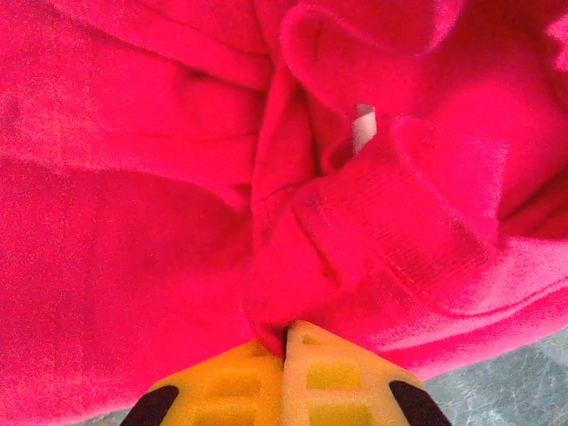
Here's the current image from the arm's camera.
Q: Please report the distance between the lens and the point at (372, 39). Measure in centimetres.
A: From the lens, the point at (372, 39) is about 11.0 centimetres away.
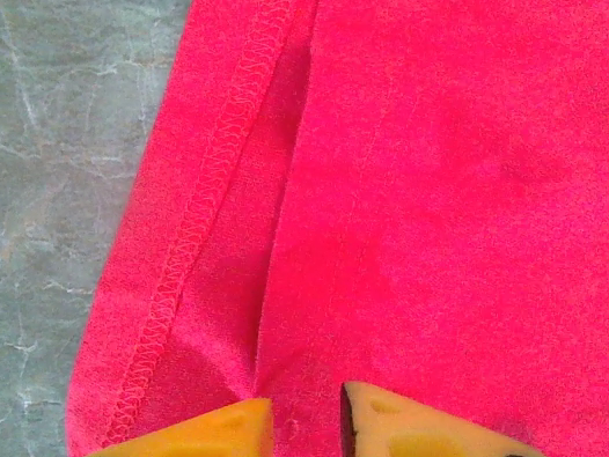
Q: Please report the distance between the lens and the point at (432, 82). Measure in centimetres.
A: From the lens, the point at (432, 82) is about 11.5 centimetres away.
